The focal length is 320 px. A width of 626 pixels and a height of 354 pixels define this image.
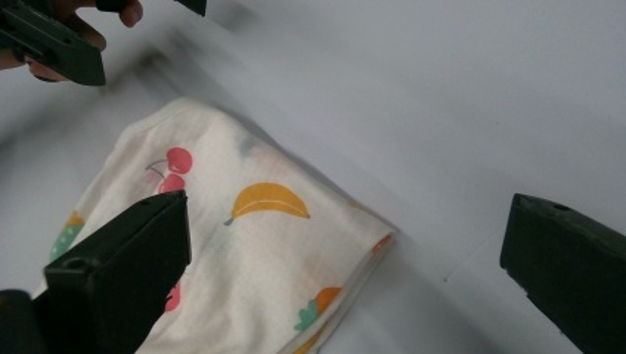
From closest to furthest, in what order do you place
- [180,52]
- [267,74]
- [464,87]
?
[464,87] < [267,74] < [180,52]

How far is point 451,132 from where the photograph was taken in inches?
6.09

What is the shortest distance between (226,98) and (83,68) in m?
0.086

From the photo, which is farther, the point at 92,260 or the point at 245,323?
the point at 245,323

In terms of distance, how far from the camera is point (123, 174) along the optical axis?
0.173 meters

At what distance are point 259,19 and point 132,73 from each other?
0.125 meters

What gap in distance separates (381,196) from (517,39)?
0.110 m

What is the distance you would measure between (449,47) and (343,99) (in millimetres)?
65

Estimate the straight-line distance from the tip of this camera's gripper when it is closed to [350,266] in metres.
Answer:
0.033

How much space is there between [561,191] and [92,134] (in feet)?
1.019

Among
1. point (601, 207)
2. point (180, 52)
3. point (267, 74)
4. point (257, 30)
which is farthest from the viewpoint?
point (180, 52)

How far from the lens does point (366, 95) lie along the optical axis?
7.12 inches

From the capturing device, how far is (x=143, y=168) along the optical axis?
0.570 feet

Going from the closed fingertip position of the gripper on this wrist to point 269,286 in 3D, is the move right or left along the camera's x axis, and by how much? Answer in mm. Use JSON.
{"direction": "left", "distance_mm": 28}

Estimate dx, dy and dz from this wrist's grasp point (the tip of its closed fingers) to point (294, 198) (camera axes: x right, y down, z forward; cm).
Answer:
(-1.7, 0.3, 3.4)

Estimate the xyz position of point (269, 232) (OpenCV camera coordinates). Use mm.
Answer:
(-20, 26, 150)

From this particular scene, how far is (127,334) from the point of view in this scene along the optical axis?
0.202 ft

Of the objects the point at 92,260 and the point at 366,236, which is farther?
the point at 366,236

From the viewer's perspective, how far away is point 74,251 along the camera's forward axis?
59 mm

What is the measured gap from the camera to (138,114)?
249mm

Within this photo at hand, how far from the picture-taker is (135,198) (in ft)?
0.554

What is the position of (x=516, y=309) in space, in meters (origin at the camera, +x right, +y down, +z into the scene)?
(0.074, 0.048, 0.115)

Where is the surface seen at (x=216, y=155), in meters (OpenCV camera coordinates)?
(-0.052, -0.011, 0.172)

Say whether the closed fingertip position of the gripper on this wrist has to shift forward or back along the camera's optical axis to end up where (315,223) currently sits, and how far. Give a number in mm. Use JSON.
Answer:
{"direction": "forward", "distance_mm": 27}

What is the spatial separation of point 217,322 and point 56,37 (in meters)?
0.148

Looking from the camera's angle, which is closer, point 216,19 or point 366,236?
point 366,236

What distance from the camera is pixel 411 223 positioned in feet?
0.464
